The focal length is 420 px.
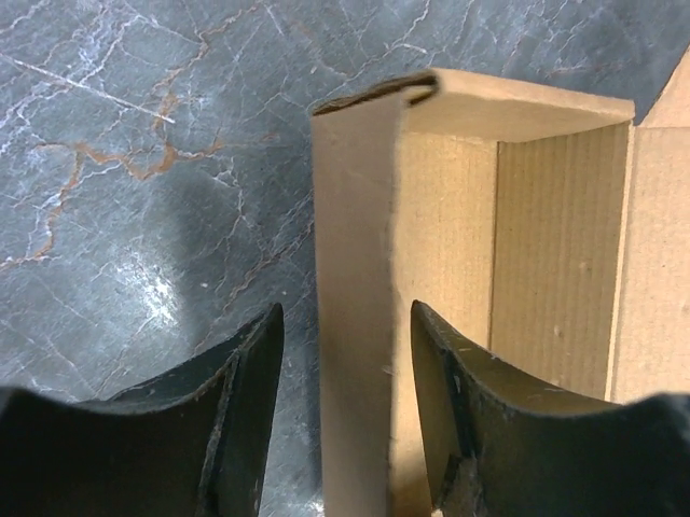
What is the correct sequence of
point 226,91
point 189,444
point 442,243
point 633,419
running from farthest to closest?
point 442,243 → point 226,91 → point 189,444 → point 633,419

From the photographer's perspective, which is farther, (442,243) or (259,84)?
(442,243)

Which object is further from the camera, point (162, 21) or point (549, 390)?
point (162, 21)

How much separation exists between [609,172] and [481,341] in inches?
3.37

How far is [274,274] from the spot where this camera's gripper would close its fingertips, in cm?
3.2

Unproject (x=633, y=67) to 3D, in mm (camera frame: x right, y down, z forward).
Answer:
(128, -87, 190)

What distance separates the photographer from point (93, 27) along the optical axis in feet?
0.428

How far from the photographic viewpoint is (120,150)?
138 millimetres

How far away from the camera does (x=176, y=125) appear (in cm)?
14.2

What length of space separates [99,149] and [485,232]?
0.147 m

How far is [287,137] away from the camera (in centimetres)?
15.2

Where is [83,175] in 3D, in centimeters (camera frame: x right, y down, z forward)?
(-8.7, -2.8, 13.6)

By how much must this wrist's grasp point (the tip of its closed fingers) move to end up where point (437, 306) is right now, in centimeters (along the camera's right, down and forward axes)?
(3.8, 0.0, 2.5)

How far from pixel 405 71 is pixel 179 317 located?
12.5 cm

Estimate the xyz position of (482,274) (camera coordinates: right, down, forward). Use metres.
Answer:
(0.056, 0.006, 0.182)

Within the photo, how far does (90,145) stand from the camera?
0.445ft

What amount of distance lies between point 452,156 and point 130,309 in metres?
0.131

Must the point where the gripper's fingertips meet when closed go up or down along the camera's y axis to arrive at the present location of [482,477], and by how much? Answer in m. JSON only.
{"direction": "down", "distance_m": 0.017}

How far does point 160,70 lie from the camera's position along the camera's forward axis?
0.451 ft

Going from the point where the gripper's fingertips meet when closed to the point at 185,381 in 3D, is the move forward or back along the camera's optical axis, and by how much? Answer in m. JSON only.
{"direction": "back", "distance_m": 0.068}

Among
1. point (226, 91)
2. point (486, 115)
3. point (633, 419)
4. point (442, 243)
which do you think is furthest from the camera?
point (442, 243)

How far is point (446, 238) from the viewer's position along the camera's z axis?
170 millimetres

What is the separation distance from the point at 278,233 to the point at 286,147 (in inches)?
1.24

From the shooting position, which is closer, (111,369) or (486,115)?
(486,115)

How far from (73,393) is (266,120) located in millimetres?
118

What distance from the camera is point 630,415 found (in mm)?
38

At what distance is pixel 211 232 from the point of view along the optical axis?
0.151 m
